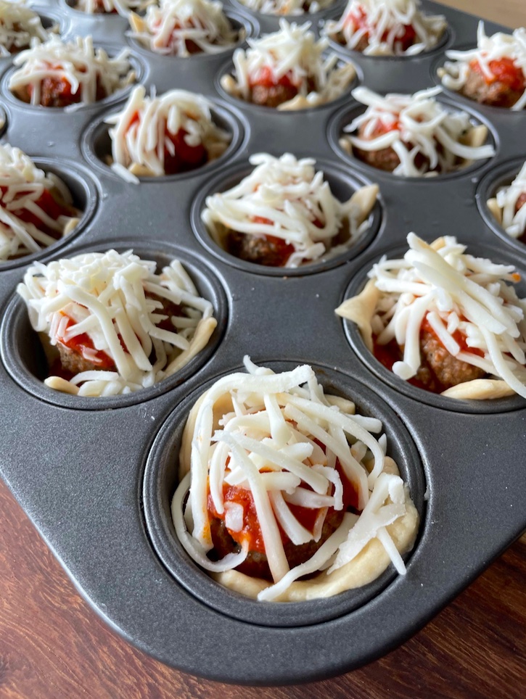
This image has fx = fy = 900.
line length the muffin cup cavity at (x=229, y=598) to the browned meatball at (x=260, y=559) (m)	0.01
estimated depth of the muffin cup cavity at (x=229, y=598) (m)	0.15
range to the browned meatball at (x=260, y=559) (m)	0.15
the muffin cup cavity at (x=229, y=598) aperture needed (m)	0.05
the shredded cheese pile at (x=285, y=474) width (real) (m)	0.04
